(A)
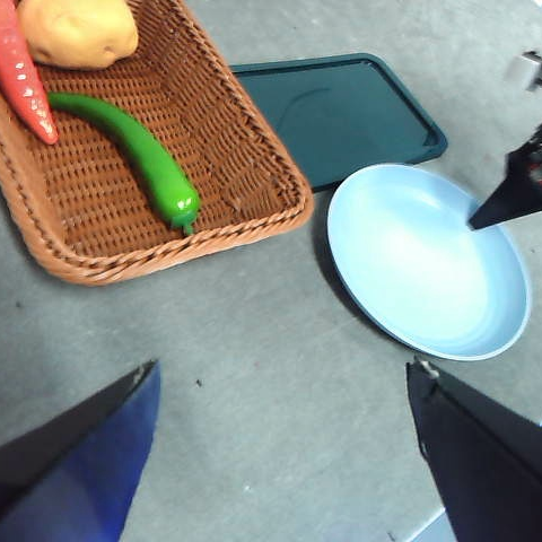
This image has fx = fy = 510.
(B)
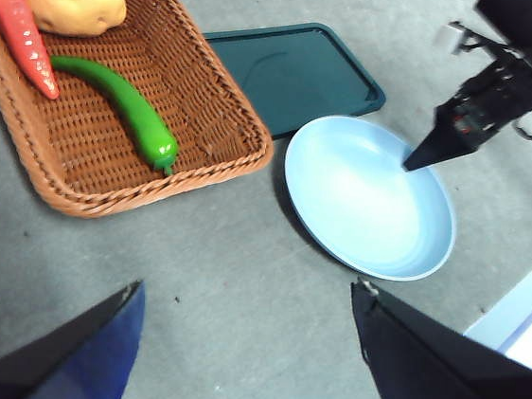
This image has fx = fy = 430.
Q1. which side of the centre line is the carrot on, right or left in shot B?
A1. left

